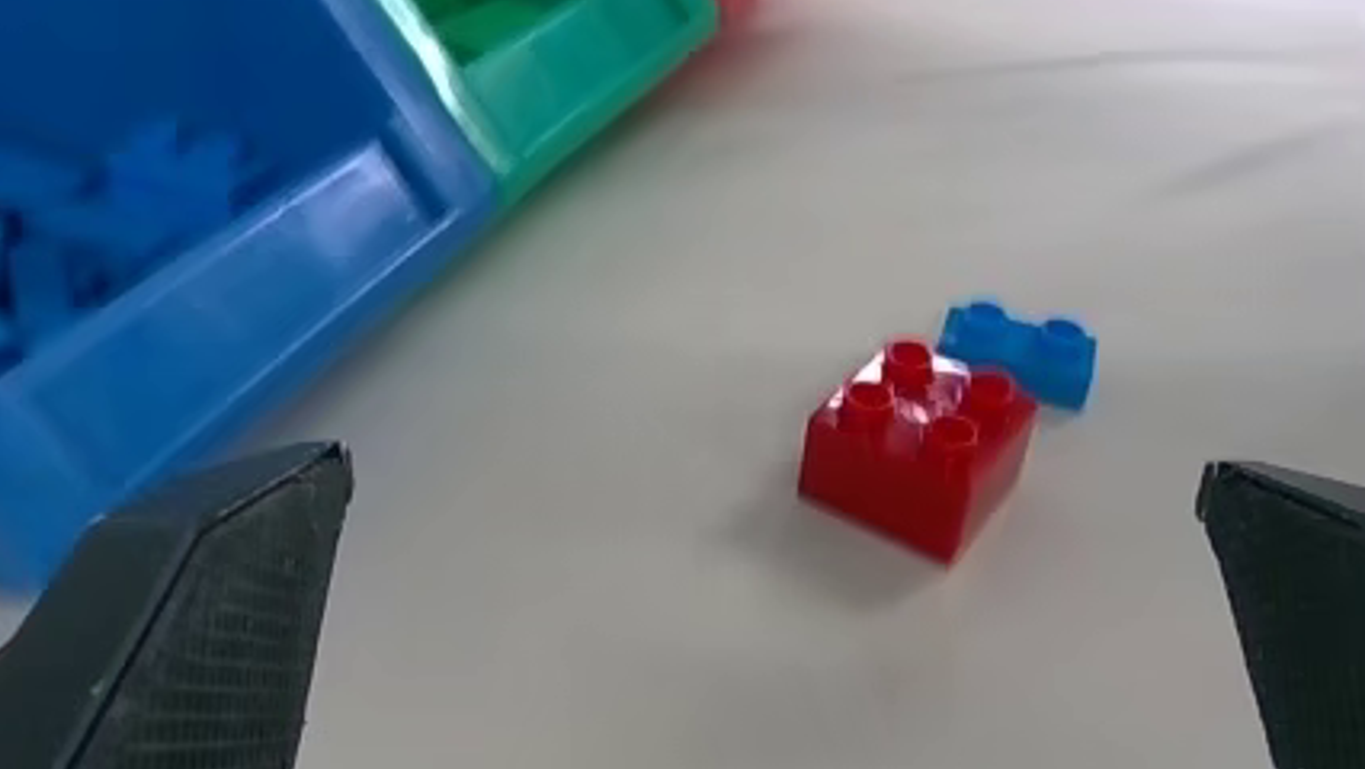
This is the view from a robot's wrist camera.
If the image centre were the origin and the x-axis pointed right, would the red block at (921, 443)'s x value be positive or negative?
positive

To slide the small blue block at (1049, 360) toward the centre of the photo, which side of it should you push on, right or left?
right

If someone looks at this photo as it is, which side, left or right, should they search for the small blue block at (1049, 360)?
right

